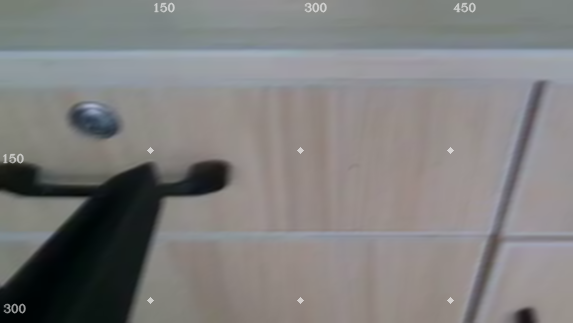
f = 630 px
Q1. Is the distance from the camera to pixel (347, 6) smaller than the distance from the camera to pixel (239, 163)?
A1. Yes

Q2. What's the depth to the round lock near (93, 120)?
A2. 0.350 m

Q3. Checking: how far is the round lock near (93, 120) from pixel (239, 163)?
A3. 0.081 m

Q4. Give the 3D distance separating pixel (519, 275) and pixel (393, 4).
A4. 0.268 m

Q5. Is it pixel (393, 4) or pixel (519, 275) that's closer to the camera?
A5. Pixel (393, 4)

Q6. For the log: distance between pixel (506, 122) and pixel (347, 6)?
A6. 0.107 m

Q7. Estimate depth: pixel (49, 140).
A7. 0.364 m

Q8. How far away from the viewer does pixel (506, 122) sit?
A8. 0.341 m

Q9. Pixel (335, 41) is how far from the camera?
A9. 0.309 m

